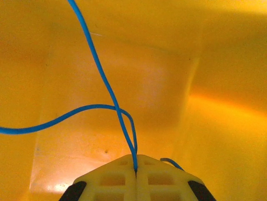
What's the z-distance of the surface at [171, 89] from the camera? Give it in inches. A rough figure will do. Around 5 in.
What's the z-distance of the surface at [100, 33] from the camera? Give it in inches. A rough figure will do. Around 4 in.
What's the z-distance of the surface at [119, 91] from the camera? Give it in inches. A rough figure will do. Around 5 in.
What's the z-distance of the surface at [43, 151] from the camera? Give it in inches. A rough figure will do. Around 5 in.
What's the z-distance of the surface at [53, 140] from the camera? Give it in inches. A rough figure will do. Around 5 in.
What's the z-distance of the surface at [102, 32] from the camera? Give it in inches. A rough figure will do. Around 4 in.
